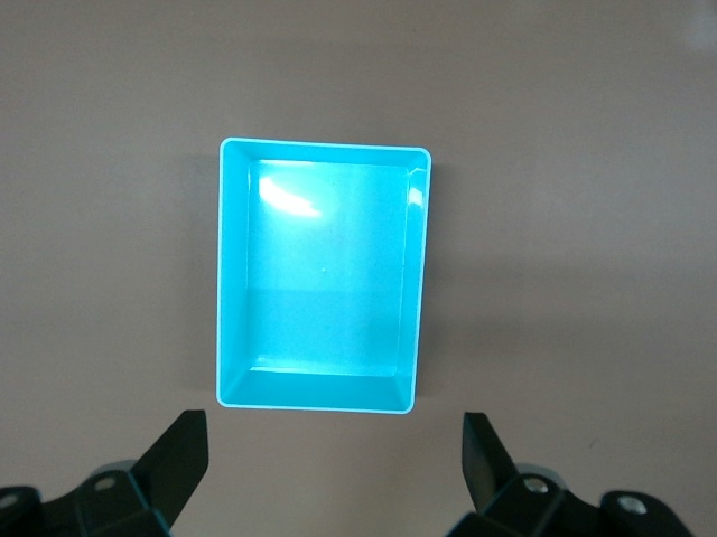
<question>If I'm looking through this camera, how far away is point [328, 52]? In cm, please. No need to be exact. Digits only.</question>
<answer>58</answer>
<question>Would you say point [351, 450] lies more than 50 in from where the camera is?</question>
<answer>No.</answer>
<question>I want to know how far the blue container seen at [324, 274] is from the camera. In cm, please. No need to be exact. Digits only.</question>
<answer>62</answer>
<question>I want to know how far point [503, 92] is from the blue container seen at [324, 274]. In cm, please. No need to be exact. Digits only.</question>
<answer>35</answer>
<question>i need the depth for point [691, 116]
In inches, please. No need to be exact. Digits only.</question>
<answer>24</answer>
